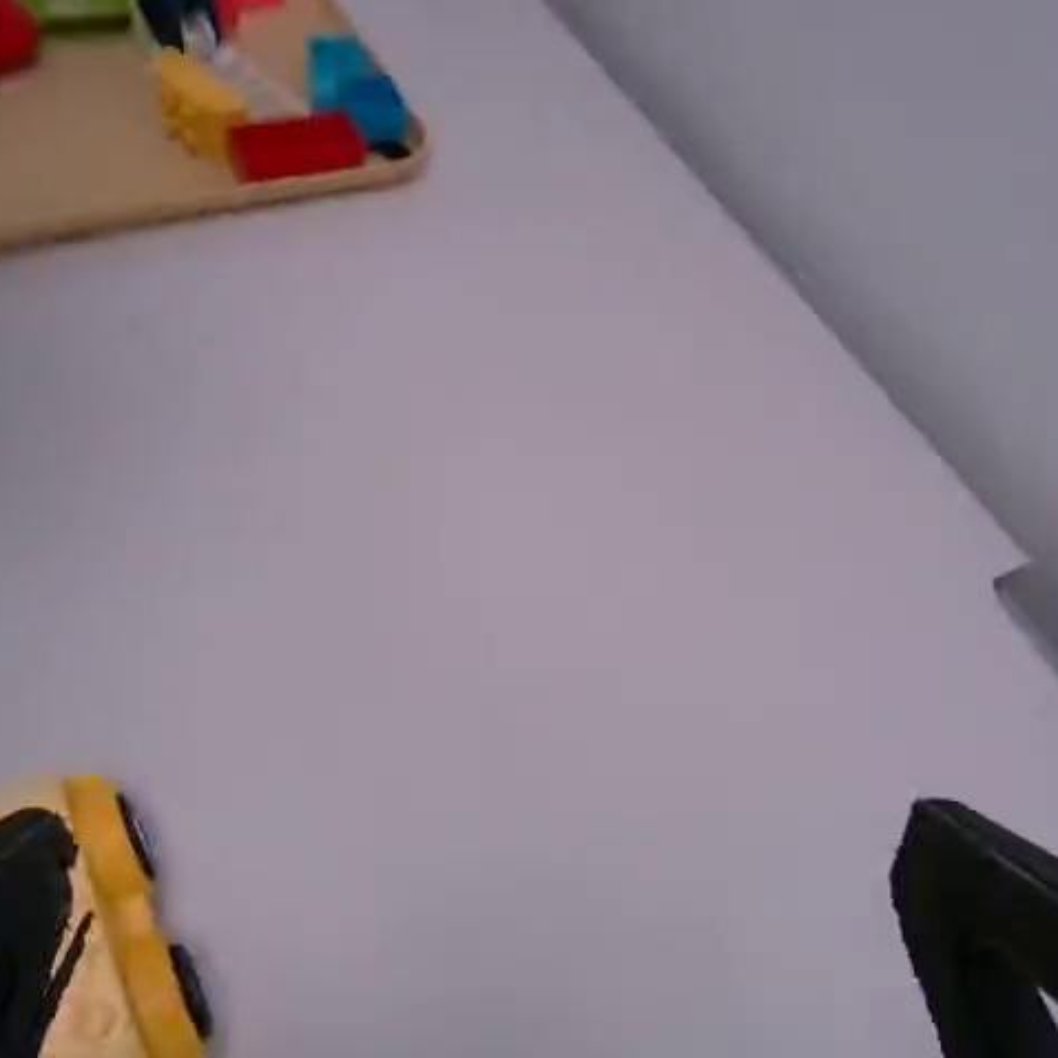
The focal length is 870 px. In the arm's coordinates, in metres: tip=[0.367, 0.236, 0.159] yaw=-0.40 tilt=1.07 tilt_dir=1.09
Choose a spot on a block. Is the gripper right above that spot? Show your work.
Block: pixel (326, 140)
Going straight down, the gripper lands at: (395, 1037)
Offset right in the picture ≈ -0.059 m
Offset up in the picture ≈ 0.405 m
Picture right, in the arm's axes = (cos(yaw), sin(yaw)) = (cos(-0.40), sin(-0.40)) = (0.921, -0.389)
Picture up, in the arm's axes = (-sin(yaw), cos(yaw)) = (0.389, 0.921)
Move = offset right × picture right + offset up × picture up = -0.059 × (0.921, -0.389) + 0.405 × (0.389, 0.921) = (0.103, 0.396) m
Goal = tip + move = (0.367, 0.236) + (0.103, 0.396) = (0.470, 0.632) m
Length of the move = √(0.103² + 0.396²) = 0.409 m
Lined up (within 0.02 m)? 0.409 ≥ 0.02, so no
